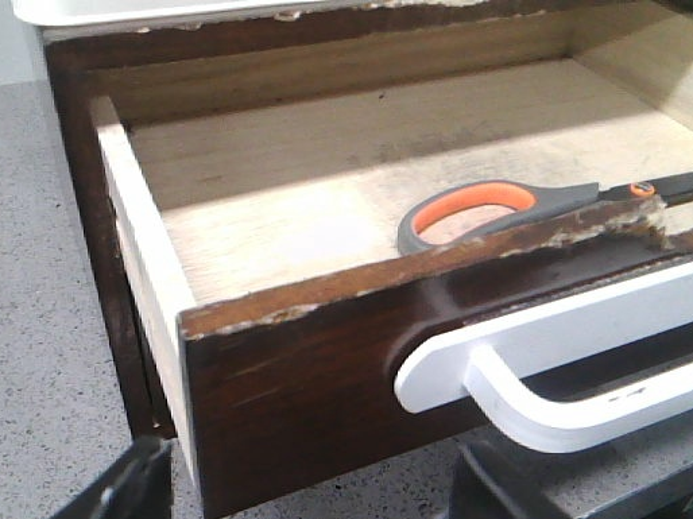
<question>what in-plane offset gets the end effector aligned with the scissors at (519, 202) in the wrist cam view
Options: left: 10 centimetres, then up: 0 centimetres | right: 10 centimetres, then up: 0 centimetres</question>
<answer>right: 10 centimetres, then up: 0 centimetres</answer>
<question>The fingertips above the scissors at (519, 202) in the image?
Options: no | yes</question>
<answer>no</answer>
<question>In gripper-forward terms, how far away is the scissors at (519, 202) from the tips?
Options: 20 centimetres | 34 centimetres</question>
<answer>20 centimetres</answer>
